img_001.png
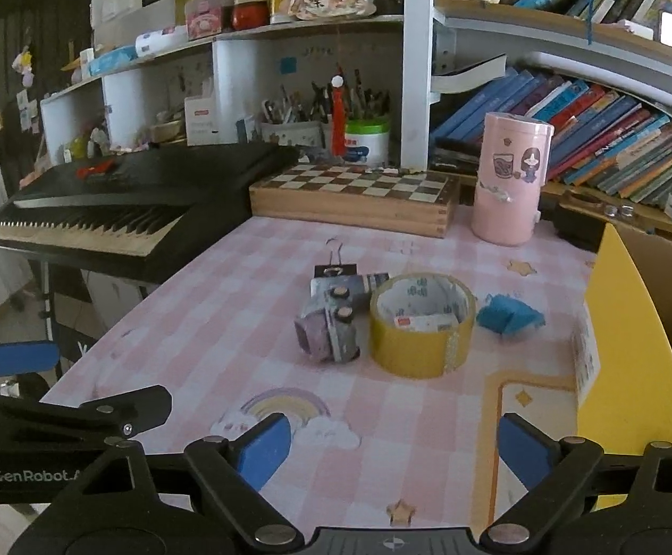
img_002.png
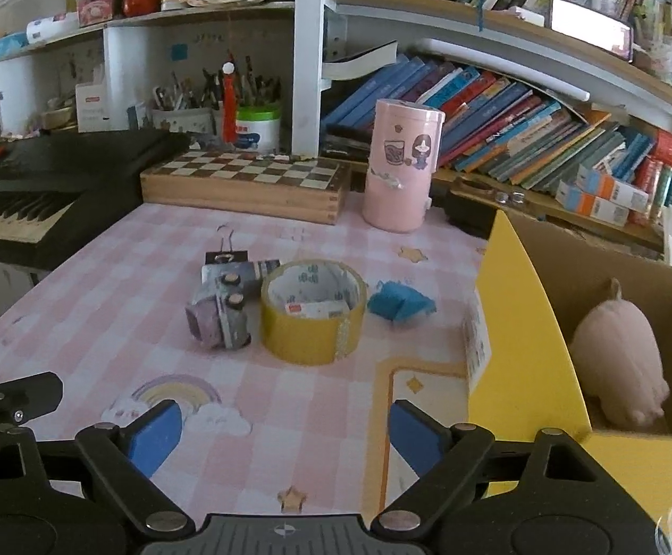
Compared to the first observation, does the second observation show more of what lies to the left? no
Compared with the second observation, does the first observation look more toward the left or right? left
